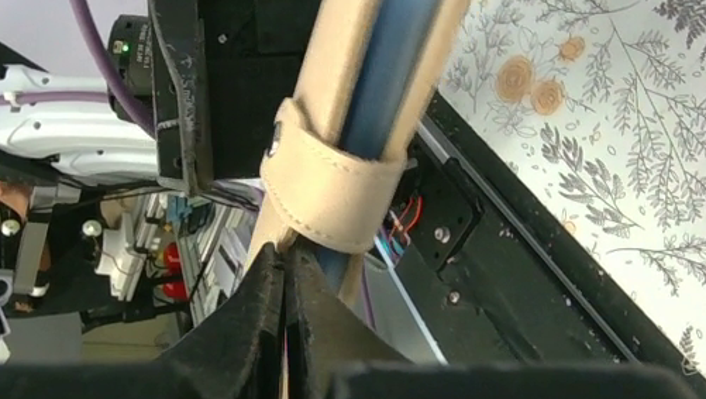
**Question:** Depth of point (354,4) from the viewer?
**Answer:** around 12.5 cm

**Question:** How far from the camera would you say the tan strap at (321,185) is?
**Answer:** around 13.2 cm

**Question:** Tell me how far it is between the tan strap at (321,185) and the booklet-like card holder at (350,43).
**Answer:** around 3.1 cm

**Question:** More than 10 cm between the camera and the booklet-like card holder at (350,43)?
**Answer:** yes

